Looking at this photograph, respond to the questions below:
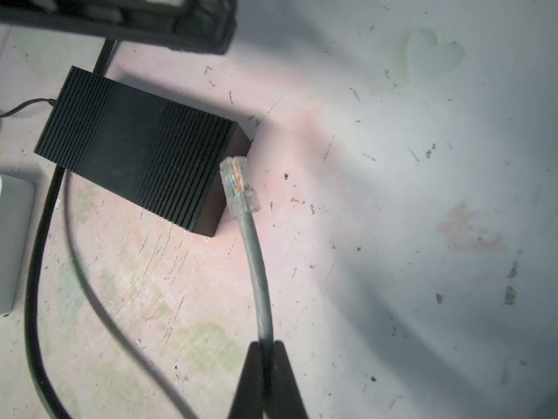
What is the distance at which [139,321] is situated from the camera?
156 mm

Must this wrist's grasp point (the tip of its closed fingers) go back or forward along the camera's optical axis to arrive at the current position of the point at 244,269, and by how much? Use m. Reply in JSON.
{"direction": "forward", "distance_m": 0.059}

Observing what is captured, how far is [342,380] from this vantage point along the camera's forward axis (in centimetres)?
13.3

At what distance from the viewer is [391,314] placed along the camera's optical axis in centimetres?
13.5

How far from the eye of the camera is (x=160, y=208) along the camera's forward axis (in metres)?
0.138

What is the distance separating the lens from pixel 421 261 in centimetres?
13.7

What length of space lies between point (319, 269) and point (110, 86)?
0.600ft

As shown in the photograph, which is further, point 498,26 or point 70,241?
point 70,241

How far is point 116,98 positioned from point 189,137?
6.5cm

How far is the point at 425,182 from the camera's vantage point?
144mm

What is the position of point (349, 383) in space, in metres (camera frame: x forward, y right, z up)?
(0.132, 0.039, -0.092)

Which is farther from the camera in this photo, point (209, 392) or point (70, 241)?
point (70, 241)

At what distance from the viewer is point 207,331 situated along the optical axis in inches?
5.83

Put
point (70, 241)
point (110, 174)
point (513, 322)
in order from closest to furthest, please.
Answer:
point (513, 322)
point (110, 174)
point (70, 241)

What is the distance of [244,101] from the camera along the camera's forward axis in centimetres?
17.0

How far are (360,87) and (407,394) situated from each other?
0.559ft

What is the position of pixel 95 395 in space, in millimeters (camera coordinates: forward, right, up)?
(152, -130, -122)

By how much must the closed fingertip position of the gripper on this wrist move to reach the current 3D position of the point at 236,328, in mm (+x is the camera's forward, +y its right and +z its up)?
(53, -20, -17)

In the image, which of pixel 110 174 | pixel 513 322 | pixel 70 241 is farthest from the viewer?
pixel 70 241

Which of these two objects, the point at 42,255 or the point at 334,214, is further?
the point at 42,255

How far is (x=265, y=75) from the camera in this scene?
0.561ft

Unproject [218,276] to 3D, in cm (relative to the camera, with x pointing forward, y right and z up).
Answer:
(15.3, -4.0, -4.1)

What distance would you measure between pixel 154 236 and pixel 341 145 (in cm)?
14.2

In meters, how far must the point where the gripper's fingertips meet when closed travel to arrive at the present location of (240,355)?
0.062

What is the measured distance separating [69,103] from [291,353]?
0.223 meters

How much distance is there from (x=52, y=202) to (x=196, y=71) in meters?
0.153

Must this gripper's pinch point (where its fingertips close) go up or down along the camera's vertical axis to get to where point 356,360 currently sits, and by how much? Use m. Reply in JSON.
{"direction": "down", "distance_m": 0.026}
